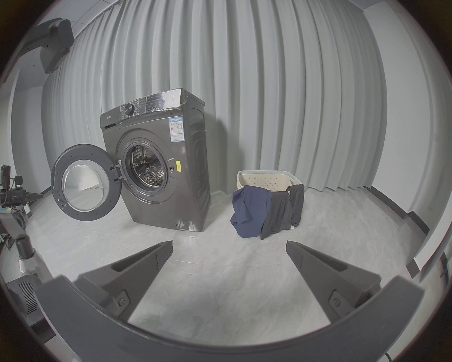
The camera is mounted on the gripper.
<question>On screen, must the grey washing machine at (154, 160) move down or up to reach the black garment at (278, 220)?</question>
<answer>down</answer>
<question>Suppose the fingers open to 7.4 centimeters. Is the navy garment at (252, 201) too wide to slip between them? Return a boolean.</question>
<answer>true</answer>
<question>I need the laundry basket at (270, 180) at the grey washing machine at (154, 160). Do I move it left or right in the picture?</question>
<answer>left</answer>
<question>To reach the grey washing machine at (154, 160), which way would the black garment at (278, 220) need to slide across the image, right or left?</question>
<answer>left</answer>
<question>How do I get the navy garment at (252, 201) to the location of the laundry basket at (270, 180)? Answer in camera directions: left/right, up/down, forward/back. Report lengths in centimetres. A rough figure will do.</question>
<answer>right: 19, up: 11 and forward: 24</answer>
